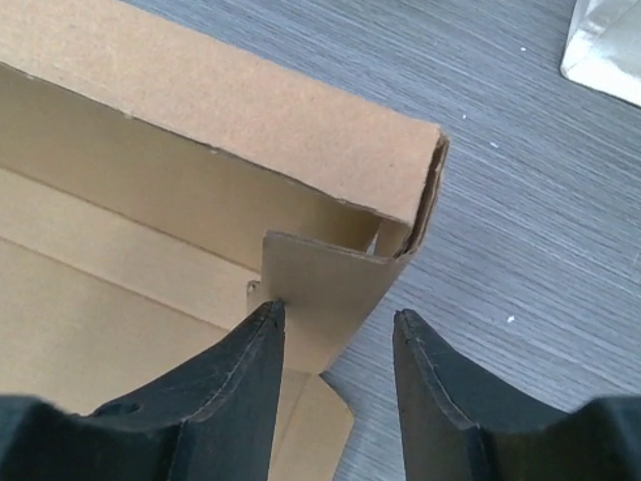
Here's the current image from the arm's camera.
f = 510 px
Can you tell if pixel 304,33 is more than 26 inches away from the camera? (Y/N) N
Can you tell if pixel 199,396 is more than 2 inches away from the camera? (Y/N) Y
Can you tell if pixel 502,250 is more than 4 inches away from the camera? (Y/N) Y
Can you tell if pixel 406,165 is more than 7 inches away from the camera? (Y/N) N
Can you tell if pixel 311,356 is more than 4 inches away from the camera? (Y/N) Y
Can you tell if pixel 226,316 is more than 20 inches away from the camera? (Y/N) N
